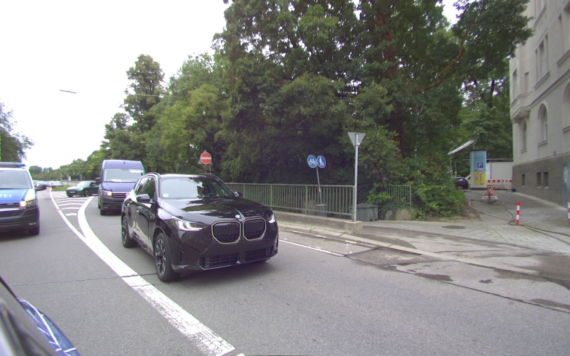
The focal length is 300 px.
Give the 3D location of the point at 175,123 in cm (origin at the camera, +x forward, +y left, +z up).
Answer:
(2453, 870, 432)

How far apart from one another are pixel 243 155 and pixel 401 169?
9.51 meters

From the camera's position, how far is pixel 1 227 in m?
7.48

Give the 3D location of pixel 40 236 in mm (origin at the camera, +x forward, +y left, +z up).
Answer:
(8297, 6734, -1625)

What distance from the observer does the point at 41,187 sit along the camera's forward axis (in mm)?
8915

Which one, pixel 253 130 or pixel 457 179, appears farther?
pixel 457 179

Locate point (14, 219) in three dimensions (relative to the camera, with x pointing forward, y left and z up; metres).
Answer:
(7.68, 6.89, -1.07)

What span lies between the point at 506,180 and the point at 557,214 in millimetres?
19043

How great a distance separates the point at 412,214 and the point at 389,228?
10.5ft

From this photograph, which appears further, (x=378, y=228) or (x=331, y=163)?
(x=331, y=163)

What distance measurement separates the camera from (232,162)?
69.5 feet

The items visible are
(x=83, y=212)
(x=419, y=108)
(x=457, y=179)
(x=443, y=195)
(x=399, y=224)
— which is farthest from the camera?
(x=419, y=108)

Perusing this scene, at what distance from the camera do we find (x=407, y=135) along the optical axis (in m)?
18.4

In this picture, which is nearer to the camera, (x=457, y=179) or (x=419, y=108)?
(x=457, y=179)

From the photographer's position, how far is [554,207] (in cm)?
1490

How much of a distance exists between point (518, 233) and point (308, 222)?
6495 millimetres

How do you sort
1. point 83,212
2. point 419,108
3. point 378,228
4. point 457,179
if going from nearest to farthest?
point 378,228 < point 83,212 < point 457,179 < point 419,108

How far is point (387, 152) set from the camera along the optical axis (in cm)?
1325

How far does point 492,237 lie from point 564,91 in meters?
12.5

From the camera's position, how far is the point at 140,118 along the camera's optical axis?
4669cm

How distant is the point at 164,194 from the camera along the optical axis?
5398mm

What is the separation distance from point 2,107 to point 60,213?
52.8m

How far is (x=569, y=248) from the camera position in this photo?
22.5 ft
